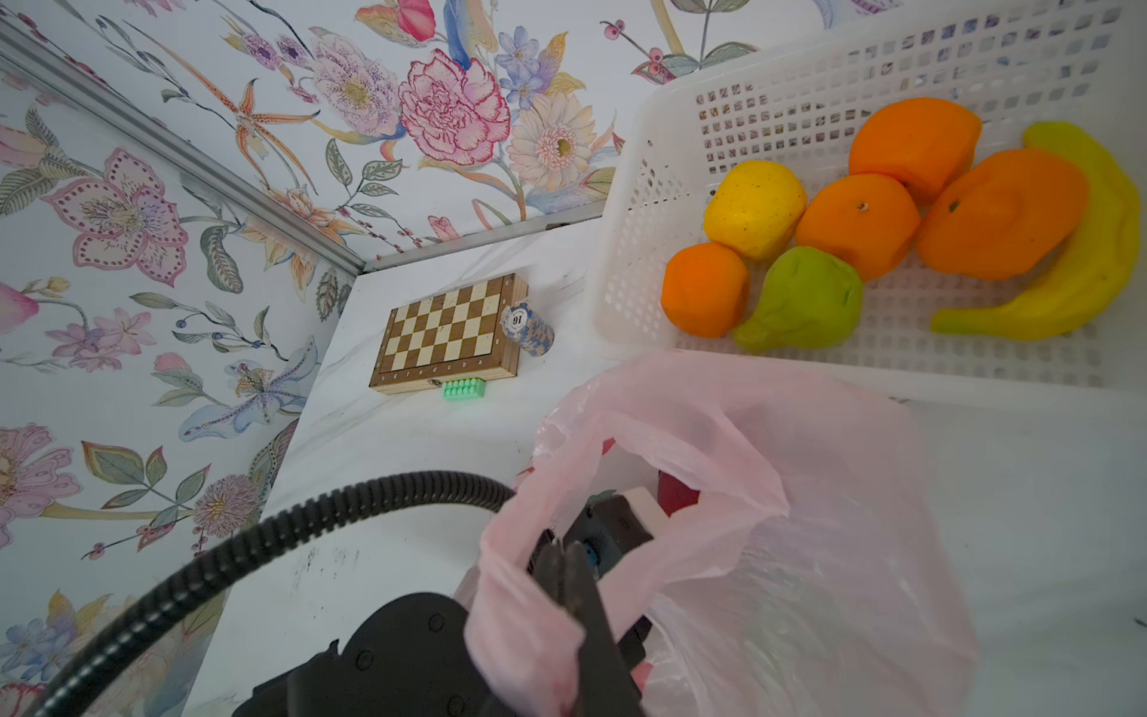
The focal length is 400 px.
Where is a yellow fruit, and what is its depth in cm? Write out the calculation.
Position in the image: (754, 207)
Endpoints: (719, 187), (795, 231)
Size in pixels = sqrt((795 - 719)^2 + (231 - 187)^2) = 88 px
Physical size: about 6.7 cm
Distance = focal length * physical size / size in pixels = 400 * 6.7 / 88 = 30.5 cm
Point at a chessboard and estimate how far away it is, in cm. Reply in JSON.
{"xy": [446, 330], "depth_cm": 52.5}
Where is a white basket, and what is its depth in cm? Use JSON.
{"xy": [634, 186], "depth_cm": 36.1}
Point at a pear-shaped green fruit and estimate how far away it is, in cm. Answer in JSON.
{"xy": [807, 297], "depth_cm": 26.9}
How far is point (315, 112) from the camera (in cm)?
51.7
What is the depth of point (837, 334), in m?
0.277
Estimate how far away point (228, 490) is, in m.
0.658
